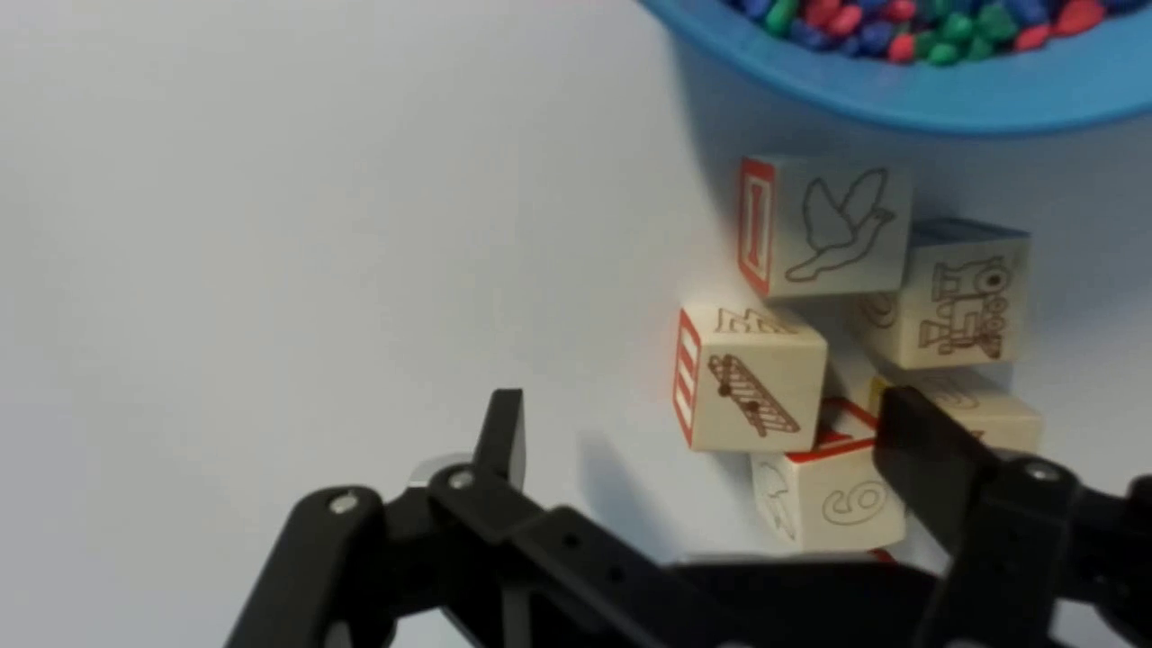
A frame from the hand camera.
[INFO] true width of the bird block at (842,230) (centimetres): 3.8
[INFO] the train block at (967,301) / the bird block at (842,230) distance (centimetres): 3.5
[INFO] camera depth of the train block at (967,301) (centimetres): 15.1
